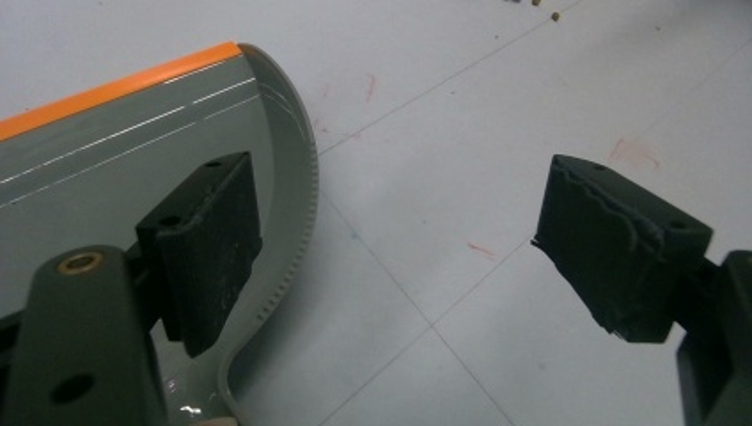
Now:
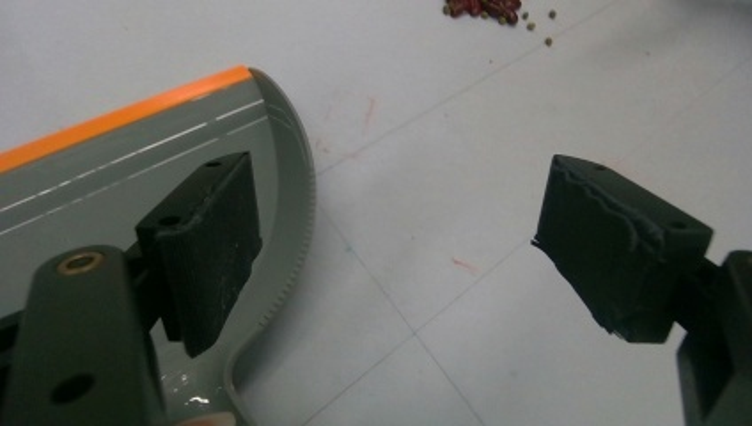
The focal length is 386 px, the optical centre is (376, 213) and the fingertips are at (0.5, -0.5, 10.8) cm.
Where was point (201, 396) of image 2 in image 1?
[192, 405]
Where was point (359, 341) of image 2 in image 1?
[370, 336]
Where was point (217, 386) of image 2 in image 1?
[211, 391]
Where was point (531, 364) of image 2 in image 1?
[558, 356]
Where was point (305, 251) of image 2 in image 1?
[307, 240]
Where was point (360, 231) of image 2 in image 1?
[367, 216]
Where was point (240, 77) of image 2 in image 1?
[229, 54]
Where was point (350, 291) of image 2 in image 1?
[358, 282]
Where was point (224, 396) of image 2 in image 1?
[220, 402]
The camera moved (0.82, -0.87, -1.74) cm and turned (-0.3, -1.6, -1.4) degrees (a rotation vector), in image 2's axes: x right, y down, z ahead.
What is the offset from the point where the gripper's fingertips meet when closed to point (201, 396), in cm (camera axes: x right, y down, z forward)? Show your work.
In image 1: (192, 405)
Lens distortion: small
With the camera's turn undone = (192, 405) rotated by (0.3, 1.6, 1.4) degrees = (201, 396)
Parallax in x = 201 - 201 = 0 px, too small to triangulate
Estimated depth ~ 14.3 cm
Right of the camera = (x - centre x) * depth / focal length = (201 - 376) * 14.3 / 386 = -6.5 cm
Down from the camera = (y - centre y) * depth / focal length = (396 - 213) * 14.3 / 386 = 6.8 cm
From the fingertips = (right, down, depth) - fingertips = (-6.5, 6.8, 14.3) - (0.5, -0.5, 10.8) = (-7.0, 7.3, 3.5) cm
Would closing now pinch that exact spot? no
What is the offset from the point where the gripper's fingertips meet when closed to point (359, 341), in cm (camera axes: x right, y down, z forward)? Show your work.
In image 1: (370, 336)
Lens distortion: small
With the camera's turn undone = (370, 336) rotated by (0.3, 1.6, 1.4) degrees = (378, 334)
Parallax in x = 378 - 359 = 19 px
Pixels from centre = 378 - 376 = 2 px
Depth = (focal length * move right - pixels from centre * move ahead) / parallax = (386 * 0.82 - 2 * (-1.74)) / 19 = (316.52 - (-3.48)) / 19 = 320 / 19 = 16.8 cm
Right of the camera = (x - centre x) * depth / focal length = (359 - 376) * 16.8 / 386 = -0.7 cm
Down from the camera = (y - centre y) * depth / focal length = (341 - 213) * 16.8 / 386 = 5.6 cm
From the fingertips = (right, down, depth) - fingertips = (-0.7, 5.6, 16.8) - (0.5, -0.5, 10.8) = (-1.2, 6.1, 6.0) cm
Would closing now pinch that exact spot? no
